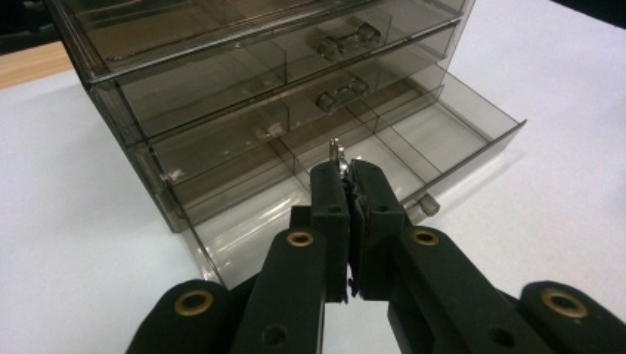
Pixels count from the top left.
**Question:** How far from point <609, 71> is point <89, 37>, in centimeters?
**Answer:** ~43 cm

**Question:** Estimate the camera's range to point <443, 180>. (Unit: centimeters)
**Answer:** ~19 cm

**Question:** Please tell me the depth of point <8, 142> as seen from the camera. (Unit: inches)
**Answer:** ~9 in

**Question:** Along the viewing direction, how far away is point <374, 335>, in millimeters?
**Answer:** ~159 mm

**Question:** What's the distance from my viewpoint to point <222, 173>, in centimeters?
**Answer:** ~21 cm

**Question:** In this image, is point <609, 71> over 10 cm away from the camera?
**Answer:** Yes

